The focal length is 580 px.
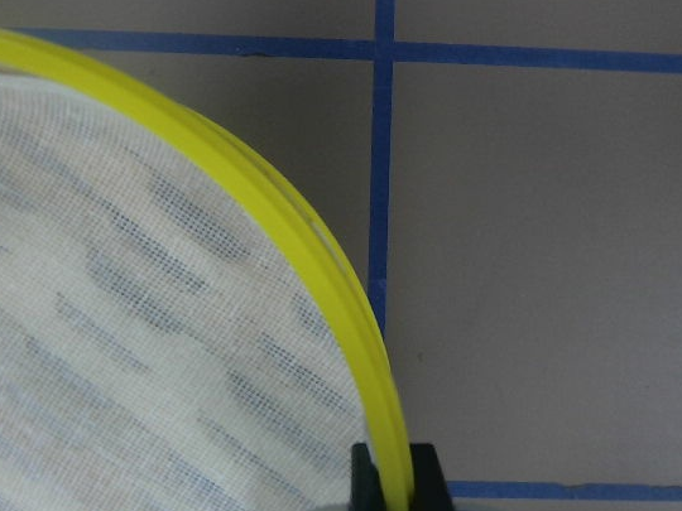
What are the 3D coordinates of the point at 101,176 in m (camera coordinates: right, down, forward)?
(-0.061, -0.020, 0.149)

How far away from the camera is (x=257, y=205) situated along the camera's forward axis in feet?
0.386

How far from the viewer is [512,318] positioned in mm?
316

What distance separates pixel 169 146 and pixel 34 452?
0.093 metres

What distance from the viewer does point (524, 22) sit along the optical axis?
11.96 inches

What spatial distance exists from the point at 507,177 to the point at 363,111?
0.084 m

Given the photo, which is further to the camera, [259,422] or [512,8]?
[512,8]

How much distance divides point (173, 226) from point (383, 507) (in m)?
0.085

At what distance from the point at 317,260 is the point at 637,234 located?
255 mm

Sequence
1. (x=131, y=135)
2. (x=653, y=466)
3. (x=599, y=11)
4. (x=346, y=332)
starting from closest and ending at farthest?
(x=346, y=332)
(x=131, y=135)
(x=599, y=11)
(x=653, y=466)

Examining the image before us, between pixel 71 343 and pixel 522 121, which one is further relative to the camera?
pixel 522 121

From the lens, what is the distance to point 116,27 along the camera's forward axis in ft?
1.002

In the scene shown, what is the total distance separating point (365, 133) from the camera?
0.309 metres

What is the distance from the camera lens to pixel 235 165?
117 millimetres

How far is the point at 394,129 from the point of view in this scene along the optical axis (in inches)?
12.16

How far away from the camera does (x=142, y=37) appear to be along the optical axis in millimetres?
306

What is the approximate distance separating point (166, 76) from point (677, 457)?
0.351 metres

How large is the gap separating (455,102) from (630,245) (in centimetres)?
12.3

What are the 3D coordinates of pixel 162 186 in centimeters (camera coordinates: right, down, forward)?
(-4.5, -1.7, 14.8)

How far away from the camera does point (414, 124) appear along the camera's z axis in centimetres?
30.9

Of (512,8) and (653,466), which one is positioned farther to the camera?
(653,466)

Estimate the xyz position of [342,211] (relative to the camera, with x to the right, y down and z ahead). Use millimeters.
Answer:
(1, -24, 313)

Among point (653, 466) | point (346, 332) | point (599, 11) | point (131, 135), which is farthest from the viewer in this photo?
point (653, 466)
